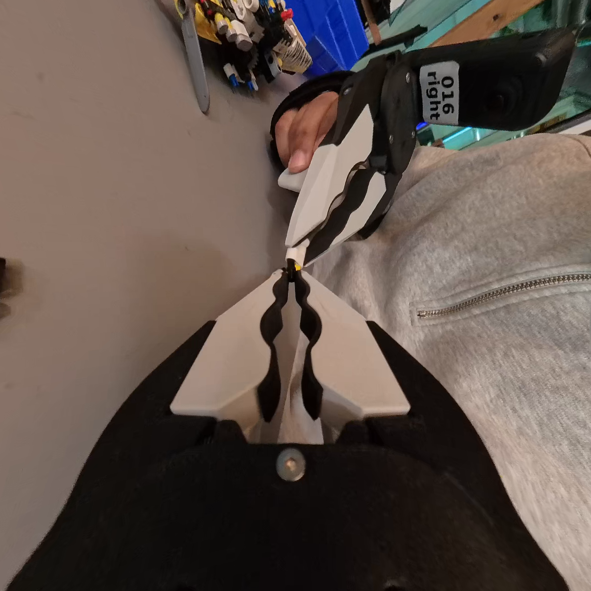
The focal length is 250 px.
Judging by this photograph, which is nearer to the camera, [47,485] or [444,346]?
[47,485]

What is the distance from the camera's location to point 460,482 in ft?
0.168

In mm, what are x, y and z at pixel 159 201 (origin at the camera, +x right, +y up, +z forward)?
(-74, 51, 134)

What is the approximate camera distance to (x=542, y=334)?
17.2 cm

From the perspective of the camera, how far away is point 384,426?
6.1 centimetres

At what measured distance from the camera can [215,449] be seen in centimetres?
5.3

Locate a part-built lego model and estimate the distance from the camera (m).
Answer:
(255, 38), 0.200 m

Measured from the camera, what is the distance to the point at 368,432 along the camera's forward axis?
61 mm

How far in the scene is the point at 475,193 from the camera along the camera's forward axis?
25.5cm

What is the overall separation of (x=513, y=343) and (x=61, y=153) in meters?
0.281

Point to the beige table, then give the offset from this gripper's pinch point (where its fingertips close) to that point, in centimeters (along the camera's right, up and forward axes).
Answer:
[96,207], offset (-8.7, 2.4, -4.5)

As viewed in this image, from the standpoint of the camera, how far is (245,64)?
21.2cm

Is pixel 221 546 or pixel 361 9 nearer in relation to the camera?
pixel 221 546

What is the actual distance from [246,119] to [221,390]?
25.1 cm

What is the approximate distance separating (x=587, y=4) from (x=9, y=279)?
457.9cm

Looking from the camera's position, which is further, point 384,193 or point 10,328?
point 384,193

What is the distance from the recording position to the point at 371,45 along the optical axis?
145.8 centimetres

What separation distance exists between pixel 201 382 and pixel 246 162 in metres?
0.199

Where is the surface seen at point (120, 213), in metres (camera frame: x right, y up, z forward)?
(-0.081, 0.038, 0.115)

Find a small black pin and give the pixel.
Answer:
[291, 271]
